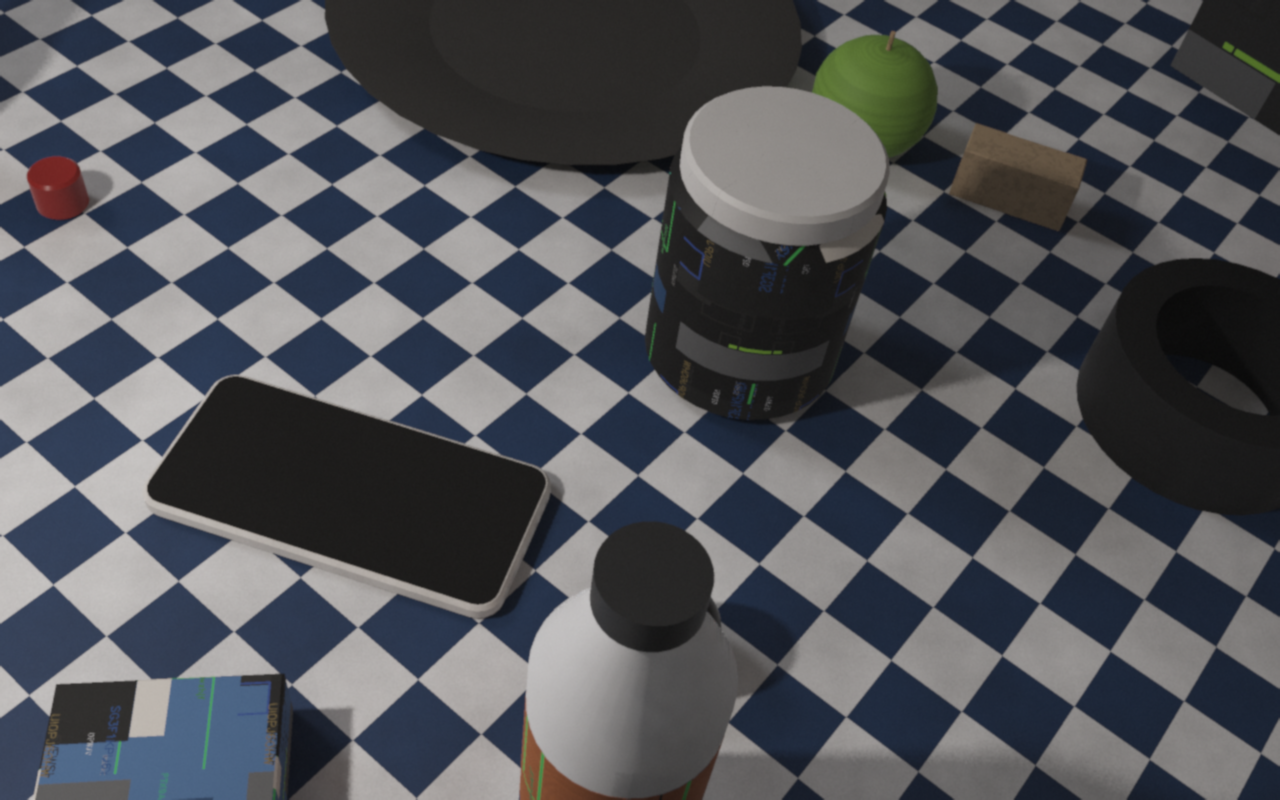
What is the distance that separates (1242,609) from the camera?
0.533 metres

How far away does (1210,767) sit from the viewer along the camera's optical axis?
48.6 cm

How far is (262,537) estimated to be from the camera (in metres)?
0.499

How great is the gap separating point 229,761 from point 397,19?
44.5 cm

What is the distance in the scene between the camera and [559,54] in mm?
720

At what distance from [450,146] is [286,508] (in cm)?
24.0

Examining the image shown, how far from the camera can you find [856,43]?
0.664 metres

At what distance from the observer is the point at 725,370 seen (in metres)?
0.541

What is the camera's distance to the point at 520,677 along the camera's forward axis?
1.577 ft

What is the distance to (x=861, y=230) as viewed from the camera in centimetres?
50.0

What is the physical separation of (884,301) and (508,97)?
23.1 centimetres

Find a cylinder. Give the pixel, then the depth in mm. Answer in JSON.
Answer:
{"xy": [58, 187], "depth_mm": 592}

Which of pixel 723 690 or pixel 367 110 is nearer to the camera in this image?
pixel 723 690

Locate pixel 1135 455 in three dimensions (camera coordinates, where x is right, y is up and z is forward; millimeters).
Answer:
(218, -24, 564)

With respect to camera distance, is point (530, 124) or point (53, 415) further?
point (530, 124)

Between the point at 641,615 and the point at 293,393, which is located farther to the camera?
the point at 293,393

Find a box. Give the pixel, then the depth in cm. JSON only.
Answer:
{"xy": [1018, 177], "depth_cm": 65.9}

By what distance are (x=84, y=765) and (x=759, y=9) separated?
545mm

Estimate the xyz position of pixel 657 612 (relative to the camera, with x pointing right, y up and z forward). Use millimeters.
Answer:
(4, -51, 308)
